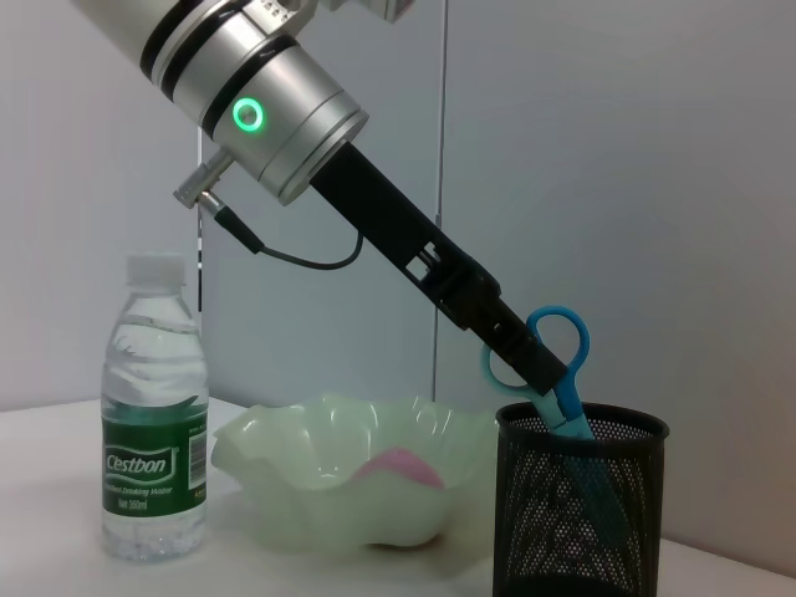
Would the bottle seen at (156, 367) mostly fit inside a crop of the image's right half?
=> no
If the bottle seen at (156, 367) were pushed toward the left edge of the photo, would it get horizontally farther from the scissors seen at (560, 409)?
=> yes
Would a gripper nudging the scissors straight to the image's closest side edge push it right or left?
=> right
